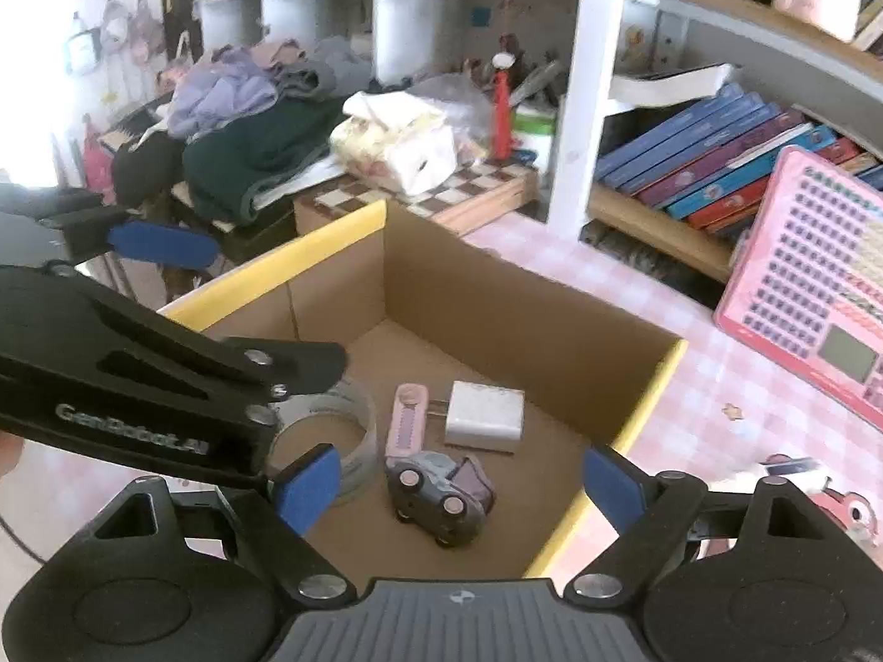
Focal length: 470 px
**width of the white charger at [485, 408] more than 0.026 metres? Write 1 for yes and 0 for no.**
1

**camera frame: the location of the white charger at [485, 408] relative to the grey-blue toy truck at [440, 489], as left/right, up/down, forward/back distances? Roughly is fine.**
0.03 metres to the right, then 0.04 metres up, then 0.06 metres forward.

